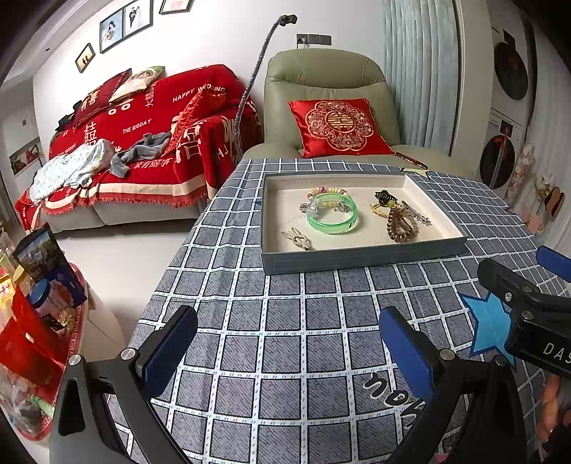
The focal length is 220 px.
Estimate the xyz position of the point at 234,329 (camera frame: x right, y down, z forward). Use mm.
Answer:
(-53, 85, 203)

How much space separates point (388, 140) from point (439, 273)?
1080 mm

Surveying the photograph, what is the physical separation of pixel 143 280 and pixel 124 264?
0.799 ft

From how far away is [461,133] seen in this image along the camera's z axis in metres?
0.795

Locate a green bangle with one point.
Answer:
(333,217)

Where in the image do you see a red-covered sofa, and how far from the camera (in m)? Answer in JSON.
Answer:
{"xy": [134, 113], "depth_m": 1.162}

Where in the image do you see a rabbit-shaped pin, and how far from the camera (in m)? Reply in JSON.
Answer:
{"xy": [298, 240], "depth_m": 0.292}

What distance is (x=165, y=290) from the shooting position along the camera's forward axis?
23.9 cm

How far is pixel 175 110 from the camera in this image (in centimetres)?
118.6

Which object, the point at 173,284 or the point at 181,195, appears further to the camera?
the point at 181,195

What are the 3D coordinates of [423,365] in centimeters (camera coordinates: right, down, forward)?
(4.9, 4.4, 6.0)

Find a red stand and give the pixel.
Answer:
[32,339]

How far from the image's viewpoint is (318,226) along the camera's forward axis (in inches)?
11.71

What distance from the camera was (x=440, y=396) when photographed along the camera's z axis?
0.043 m

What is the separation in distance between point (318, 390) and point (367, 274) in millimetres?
146

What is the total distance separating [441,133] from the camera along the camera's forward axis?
841mm

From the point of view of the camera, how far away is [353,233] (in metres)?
0.300

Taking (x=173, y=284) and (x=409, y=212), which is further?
(x=409, y=212)

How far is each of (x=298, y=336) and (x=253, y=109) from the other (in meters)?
1.523

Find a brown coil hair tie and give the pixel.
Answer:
[402,223]

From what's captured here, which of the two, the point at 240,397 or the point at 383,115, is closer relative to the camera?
the point at 240,397

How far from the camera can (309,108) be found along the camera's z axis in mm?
895

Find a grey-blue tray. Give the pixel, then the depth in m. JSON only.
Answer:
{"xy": [357, 259], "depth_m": 0.244}
